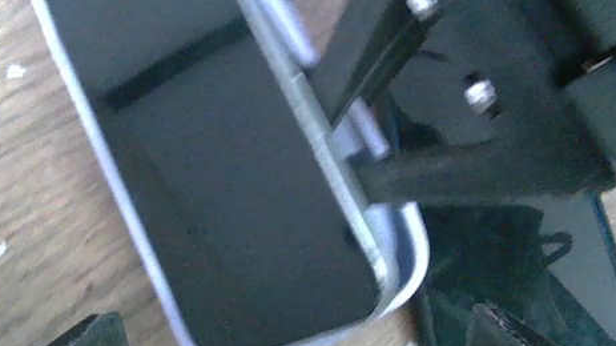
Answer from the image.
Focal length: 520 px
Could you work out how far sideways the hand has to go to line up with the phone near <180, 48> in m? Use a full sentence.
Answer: The side-to-side move that centers the gripper on the phone near <180, 48> is 0.031 m left.
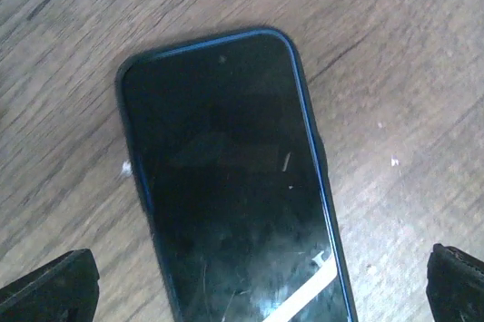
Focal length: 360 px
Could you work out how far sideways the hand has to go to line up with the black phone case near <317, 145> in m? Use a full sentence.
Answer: The side-to-side move that centers the gripper on the black phone case is 0.023 m right.
